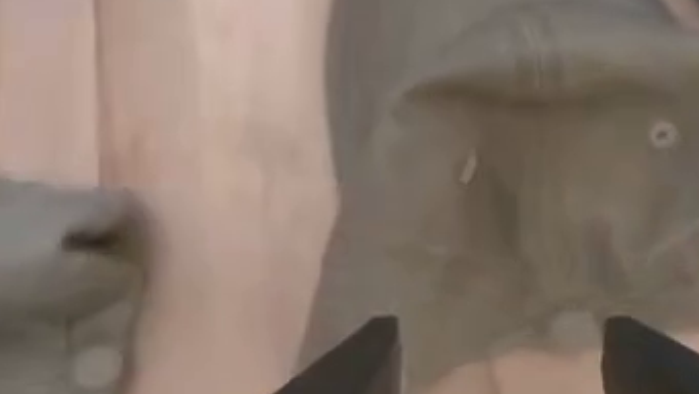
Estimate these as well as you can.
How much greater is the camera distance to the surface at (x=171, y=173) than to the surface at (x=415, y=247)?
The difference in camera distance, the surface at (x=171, y=173) minus the surface at (x=415, y=247), is 9.6 centimetres.
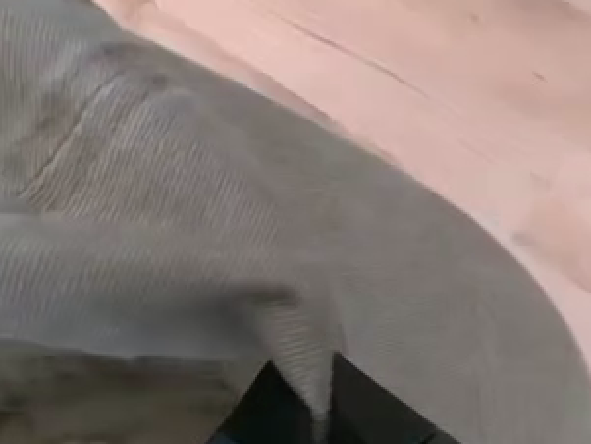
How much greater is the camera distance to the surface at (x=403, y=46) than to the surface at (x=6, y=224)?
The difference in camera distance, the surface at (x=403, y=46) minus the surface at (x=6, y=224), is 18.5 centimetres.
